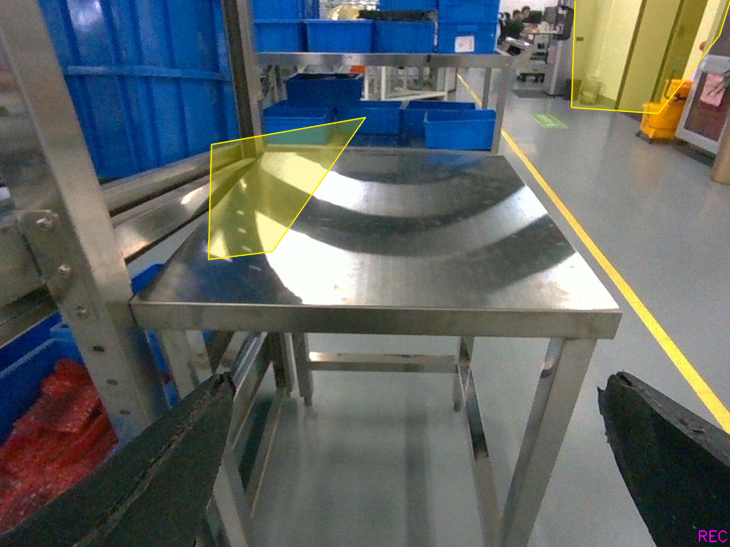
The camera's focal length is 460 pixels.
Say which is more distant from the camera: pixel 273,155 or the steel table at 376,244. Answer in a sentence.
Comparing pixel 273,155 with the steel table at 376,244, the object at greater depth is pixel 273,155.
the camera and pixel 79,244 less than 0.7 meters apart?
Yes.
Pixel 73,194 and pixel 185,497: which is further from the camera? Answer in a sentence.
Checking pixel 73,194 against pixel 185,497, the farther from the camera turns out to be pixel 73,194.
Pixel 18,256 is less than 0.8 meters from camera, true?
Yes.
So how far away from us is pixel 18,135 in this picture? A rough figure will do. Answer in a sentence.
Measured from the camera, pixel 18,135 is 0.36 meters away.
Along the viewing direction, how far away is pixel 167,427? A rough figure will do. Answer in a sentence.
In this image, the depth of pixel 167,427 is roughly 0.08 meters.
